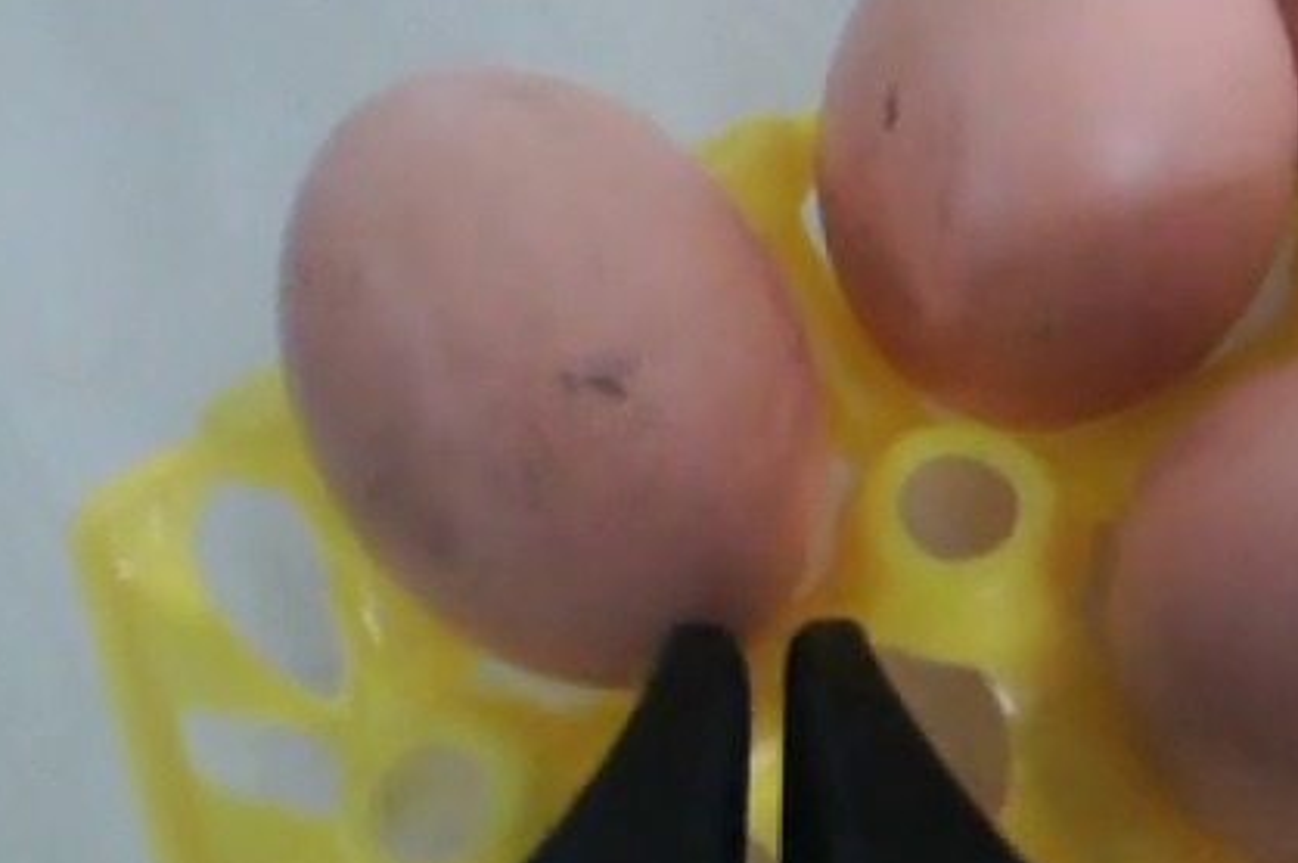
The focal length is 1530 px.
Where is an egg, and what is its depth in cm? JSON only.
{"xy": [544, 374], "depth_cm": 11.3}
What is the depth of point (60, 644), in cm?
18.4
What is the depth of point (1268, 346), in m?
0.13
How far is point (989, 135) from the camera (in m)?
0.12
